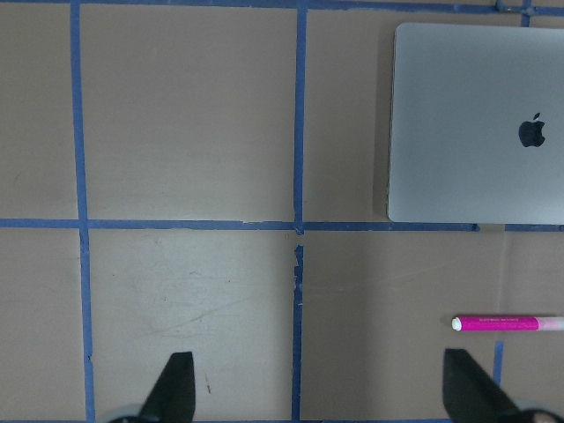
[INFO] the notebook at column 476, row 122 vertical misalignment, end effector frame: 0.123 m up
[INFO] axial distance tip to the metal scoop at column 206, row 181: not in this picture
